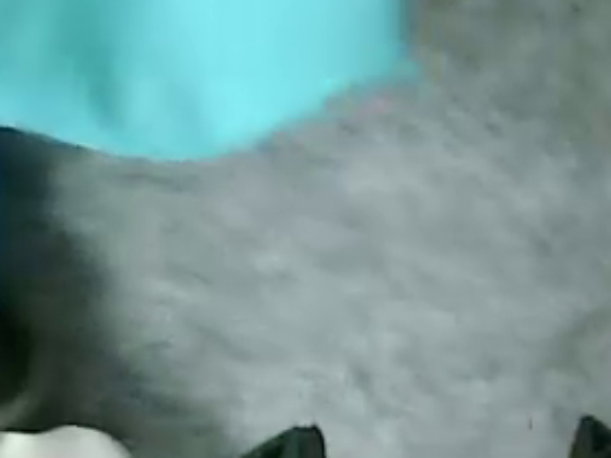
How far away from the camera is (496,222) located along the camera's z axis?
203 millimetres

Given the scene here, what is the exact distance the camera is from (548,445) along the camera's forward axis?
0.690 feet

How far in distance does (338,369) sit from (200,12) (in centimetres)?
8.1

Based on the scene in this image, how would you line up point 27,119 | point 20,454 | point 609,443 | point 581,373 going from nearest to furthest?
1. point 609,443
2. point 27,119
3. point 20,454
4. point 581,373

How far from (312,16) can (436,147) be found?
0.149ft

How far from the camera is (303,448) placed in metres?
0.126

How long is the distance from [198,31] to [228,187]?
4.4 centimetres

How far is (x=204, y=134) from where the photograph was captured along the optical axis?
0.172 m

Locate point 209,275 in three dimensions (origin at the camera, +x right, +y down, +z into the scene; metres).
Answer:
(-0.020, 0.010, 0.209)

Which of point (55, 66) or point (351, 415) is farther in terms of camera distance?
point (351, 415)

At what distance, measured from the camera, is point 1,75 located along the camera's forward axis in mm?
157

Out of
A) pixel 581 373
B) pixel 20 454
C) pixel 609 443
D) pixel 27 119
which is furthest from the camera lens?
pixel 581 373

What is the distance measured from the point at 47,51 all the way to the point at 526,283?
0.342ft

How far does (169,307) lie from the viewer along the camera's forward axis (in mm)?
210

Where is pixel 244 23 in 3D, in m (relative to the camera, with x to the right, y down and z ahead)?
(-0.010, -0.034, 0.170)

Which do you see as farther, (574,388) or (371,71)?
(574,388)

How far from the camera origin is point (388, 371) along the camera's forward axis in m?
0.210

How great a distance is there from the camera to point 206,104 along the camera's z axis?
171 mm

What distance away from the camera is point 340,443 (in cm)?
21.3

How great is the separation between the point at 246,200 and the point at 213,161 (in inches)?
0.41

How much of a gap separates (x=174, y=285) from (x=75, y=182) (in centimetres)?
2.9

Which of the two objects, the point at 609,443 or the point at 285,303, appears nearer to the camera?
the point at 609,443

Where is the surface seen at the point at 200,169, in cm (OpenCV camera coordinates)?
(-2.1, -1.2, 20.6)
